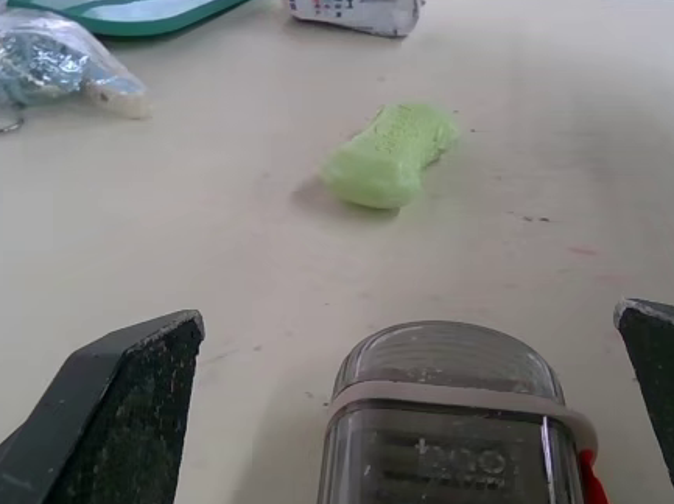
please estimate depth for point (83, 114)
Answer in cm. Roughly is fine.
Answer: 38 centimeters
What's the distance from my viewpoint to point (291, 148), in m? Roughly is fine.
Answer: 0.34 meters
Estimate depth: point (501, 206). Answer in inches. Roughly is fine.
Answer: 12 inches
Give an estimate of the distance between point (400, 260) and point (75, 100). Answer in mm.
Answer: 253 millimeters
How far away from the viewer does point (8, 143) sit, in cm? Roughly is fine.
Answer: 35 centimeters
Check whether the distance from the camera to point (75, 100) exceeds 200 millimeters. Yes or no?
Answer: Yes
